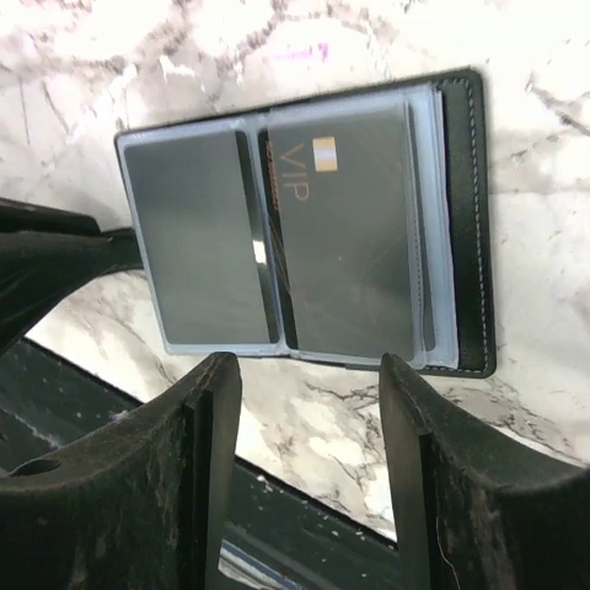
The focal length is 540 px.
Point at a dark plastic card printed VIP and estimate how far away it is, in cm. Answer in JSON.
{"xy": [349, 234], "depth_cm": 18.9}
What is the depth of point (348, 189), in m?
0.184
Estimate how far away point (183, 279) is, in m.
0.225
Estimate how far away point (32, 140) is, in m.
0.266
